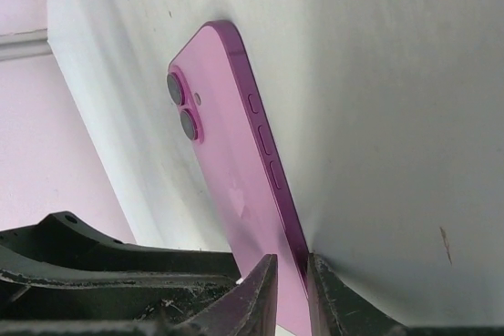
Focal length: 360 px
Operator: Given the gripper's current pointing direction, how far ahead of the fingertips is the pink phone near column 213, row 90?
Robot: 5.7 centimetres
Operator: The pink phone near column 213, row 90: left or right of the hand?
Robot: left
